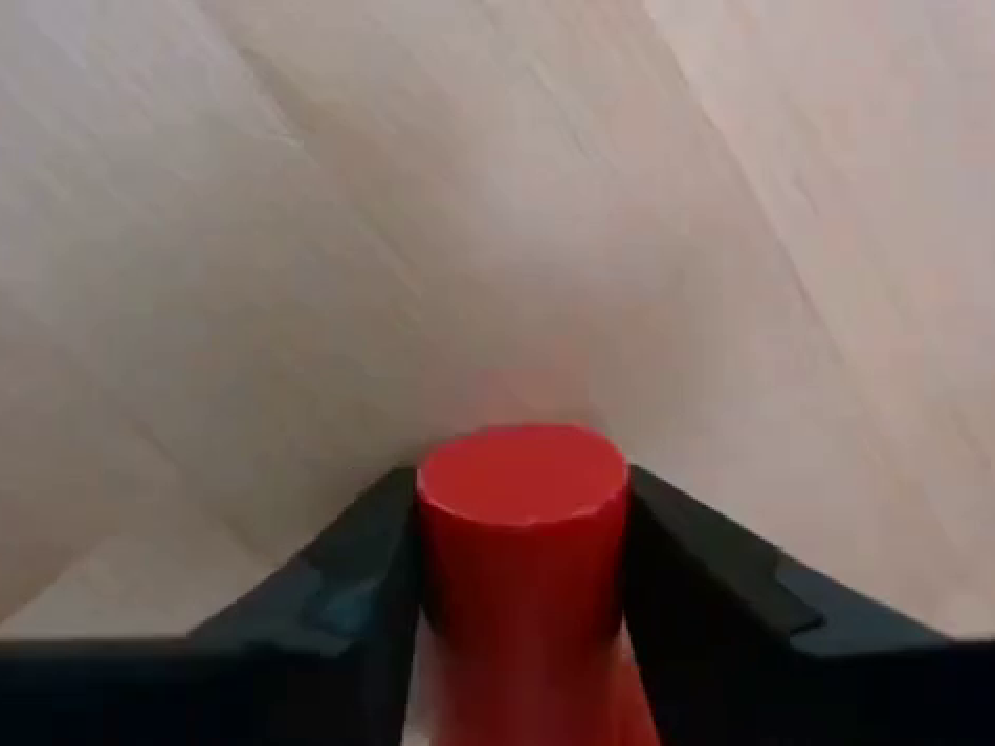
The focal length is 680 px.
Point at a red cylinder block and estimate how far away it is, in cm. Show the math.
Position in the image: (522, 485)
Opposite edges: (434, 598), (616, 587)
Apparent size = √((616 - 434)² + (598 - 587)²) = 182 px
Actual size ≈ 2.4 cm
Depth = focal length × actual size / apparent size = 680 × 2.4 / 182 = 9.0 cm
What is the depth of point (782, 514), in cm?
11.4
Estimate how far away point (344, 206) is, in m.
0.094
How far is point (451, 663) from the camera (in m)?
0.093
